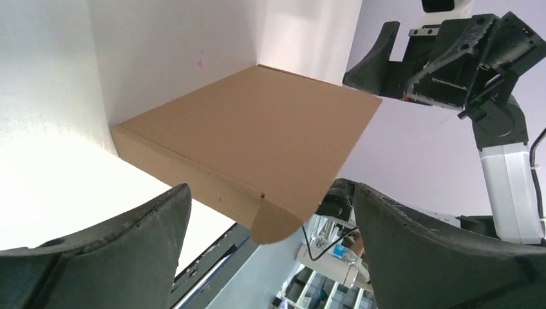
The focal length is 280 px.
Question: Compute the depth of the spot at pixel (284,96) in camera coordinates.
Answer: Approximately 267 mm.

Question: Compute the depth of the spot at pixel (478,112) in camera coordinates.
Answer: Approximately 379 mm.

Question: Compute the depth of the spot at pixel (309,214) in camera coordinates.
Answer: Approximately 146 mm.

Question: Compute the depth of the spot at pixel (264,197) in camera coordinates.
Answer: Approximately 153 mm.

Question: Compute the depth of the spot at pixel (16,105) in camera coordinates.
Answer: Approximately 151 mm.

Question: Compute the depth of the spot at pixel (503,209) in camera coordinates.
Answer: Approximately 422 mm.

